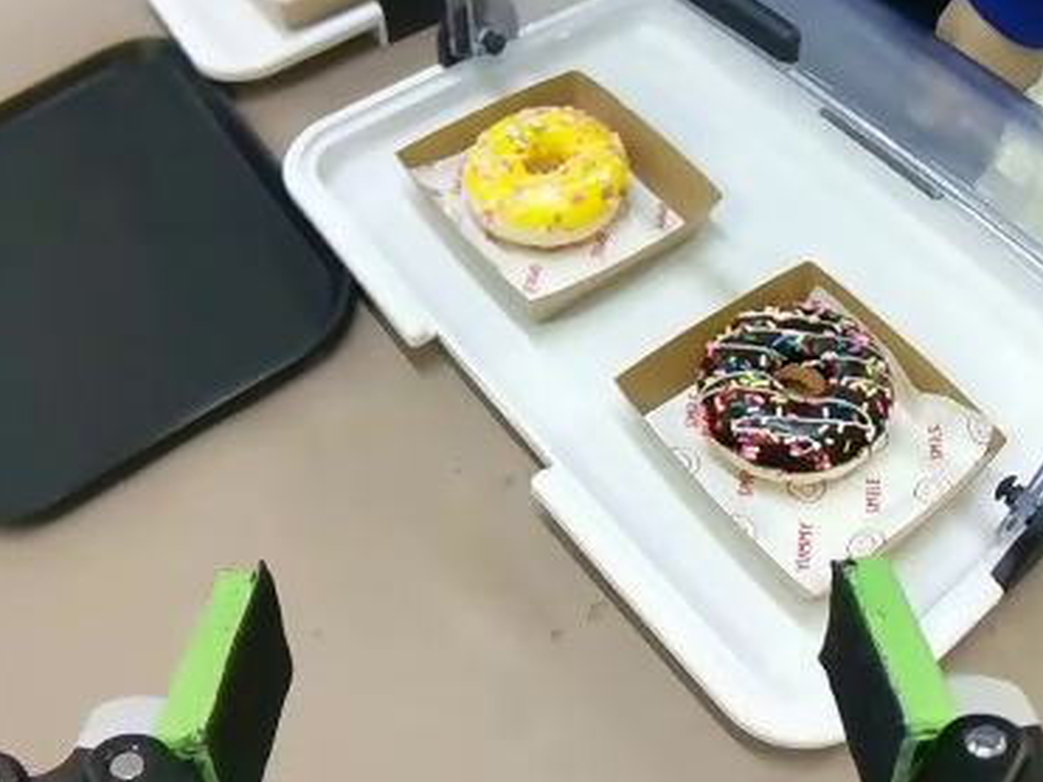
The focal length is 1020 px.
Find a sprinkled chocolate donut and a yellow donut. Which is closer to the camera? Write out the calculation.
Sprinkled chocolate donut: pixel (797, 383), depth ≈ 47.5 cm
Yellow donut: pixel (546, 172), depth ≈ 58.0 cm
Depths: 47.5 < 58.0
Closer to the camera: sprinkled chocolate donut
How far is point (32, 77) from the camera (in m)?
0.675
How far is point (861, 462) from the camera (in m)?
0.452
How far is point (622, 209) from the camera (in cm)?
57.9
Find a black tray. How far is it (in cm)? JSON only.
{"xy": [102, 271], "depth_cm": 55.6}
